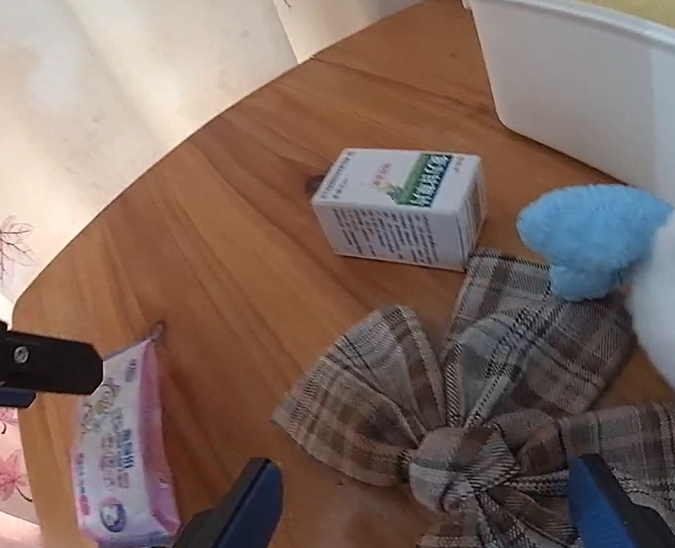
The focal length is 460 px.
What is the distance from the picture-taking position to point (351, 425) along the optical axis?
0.130m

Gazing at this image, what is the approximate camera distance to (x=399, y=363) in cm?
14.6

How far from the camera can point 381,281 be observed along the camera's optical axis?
0.632 ft

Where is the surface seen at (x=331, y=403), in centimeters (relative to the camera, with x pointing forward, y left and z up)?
(14.2, 0.2, -4.1)

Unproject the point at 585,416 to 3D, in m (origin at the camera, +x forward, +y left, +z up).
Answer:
(0.119, -0.074, -0.042)

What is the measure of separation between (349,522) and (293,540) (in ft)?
0.072

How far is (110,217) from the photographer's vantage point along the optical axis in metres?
0.322

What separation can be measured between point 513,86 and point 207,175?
0.198m

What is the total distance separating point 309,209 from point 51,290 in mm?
214

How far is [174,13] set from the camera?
35.0 cm

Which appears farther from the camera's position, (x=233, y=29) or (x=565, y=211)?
(x=233, y=29)

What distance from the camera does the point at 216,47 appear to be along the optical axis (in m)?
0.382

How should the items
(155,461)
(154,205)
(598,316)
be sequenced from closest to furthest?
1. (598,316)
2. (155,461)
3. (154,205)

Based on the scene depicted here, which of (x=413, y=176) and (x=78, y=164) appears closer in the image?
(x=413, y=176)

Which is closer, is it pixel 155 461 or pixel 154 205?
pixel 155 461

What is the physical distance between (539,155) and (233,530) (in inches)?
8.18

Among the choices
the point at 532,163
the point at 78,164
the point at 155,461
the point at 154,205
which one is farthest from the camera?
the point at 78,164

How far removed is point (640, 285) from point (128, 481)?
17.9 cm

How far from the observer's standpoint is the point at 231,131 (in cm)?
32.8

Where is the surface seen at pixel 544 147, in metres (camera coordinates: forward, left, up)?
(0.211, -0.101, 0.067)

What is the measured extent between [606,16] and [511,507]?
0.533 ft

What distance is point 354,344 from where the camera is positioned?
0.534 feet

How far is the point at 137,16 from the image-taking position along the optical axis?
342mm
